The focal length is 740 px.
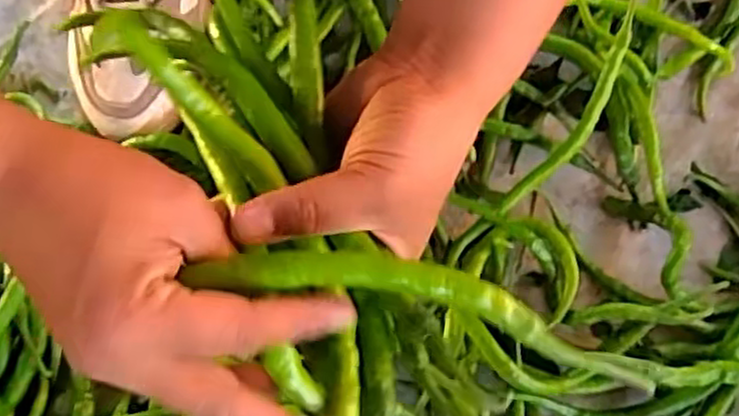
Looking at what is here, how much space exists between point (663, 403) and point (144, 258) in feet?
1.264

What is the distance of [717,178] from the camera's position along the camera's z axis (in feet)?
1.754

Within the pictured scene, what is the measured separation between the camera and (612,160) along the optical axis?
546 mm

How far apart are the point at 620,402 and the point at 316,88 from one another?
12.89 inches

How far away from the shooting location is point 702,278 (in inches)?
20.77

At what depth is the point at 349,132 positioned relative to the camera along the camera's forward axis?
31.9 centimetres

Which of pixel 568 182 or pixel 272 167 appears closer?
pixel 272 167

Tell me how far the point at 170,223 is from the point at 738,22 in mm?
483

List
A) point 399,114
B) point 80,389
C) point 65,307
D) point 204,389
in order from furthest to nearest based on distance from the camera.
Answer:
point 80,389 > point 399,114 > point 204,389 > point 65,307

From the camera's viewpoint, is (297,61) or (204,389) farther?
(297,61)

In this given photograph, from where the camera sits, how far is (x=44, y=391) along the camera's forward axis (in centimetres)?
49.4

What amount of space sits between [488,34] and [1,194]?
19.7cm

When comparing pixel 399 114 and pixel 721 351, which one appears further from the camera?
pixel 721 351

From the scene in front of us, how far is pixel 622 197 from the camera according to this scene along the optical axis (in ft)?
1.762

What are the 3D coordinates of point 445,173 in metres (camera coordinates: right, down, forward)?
(0.032, -0.015, 0.313)

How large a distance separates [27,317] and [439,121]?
341 mm

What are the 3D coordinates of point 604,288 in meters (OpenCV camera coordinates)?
(0.165, 0.057, 0.520)

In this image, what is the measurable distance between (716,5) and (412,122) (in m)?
0.387

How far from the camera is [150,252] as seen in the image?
253 millimetres

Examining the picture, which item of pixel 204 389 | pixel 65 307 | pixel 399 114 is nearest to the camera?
pixel 65 307

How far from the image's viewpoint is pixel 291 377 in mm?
279

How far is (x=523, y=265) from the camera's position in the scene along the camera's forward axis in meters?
0.528

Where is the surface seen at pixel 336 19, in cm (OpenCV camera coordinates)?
(-2.5, -14.4, 56.4)
